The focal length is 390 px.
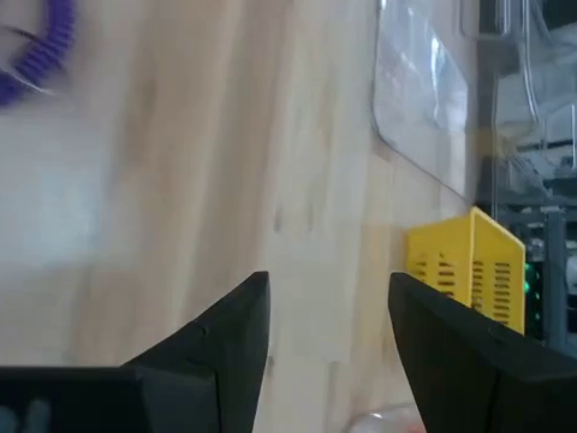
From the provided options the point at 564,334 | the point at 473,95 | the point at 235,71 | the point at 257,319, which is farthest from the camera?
the point at 564,334

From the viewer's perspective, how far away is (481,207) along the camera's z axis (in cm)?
44.5

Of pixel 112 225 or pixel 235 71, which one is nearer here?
pixel 112 225

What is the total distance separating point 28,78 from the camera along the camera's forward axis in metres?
0.128

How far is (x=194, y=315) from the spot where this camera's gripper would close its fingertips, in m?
0.088

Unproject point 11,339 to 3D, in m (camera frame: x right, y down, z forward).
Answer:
(-0.089, 0.040, 0.125)

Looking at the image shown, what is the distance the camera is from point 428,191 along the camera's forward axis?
358mm

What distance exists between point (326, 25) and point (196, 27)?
0.107 meters

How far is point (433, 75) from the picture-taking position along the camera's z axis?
1.239 ft

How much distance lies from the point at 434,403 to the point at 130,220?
0.412ft

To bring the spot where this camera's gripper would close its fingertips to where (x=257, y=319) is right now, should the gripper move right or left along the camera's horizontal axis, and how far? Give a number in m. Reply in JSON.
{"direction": "left", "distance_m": 0.019}

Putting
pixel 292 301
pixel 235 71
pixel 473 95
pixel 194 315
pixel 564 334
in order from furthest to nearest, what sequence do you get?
pixel 564 334
pixel 473 95
pixel 292 301
pixel 235 71
pixel 194 315

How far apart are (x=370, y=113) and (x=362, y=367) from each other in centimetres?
18.2

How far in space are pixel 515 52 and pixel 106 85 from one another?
523mm

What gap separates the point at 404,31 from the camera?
1.104 ft

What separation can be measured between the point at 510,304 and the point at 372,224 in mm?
196

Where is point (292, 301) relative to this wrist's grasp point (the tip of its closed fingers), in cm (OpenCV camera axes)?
(-1.0, 2.9, 11.1)

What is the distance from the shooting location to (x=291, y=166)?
22.5cm

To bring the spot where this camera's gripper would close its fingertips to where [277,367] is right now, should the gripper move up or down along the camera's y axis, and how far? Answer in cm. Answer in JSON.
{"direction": "down", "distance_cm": 6.2}

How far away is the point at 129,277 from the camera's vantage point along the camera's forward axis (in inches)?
6.05

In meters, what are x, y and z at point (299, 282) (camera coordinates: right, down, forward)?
(0.007, 0.038, 0.225)

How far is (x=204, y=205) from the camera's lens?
18.1 centimetres

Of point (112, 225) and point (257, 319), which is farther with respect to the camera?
point (112, 225)

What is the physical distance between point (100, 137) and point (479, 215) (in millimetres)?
256

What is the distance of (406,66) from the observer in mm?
337

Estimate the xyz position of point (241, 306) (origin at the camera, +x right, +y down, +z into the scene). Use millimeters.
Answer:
(-10, 19, 82)

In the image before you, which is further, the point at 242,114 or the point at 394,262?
the point at 394,262
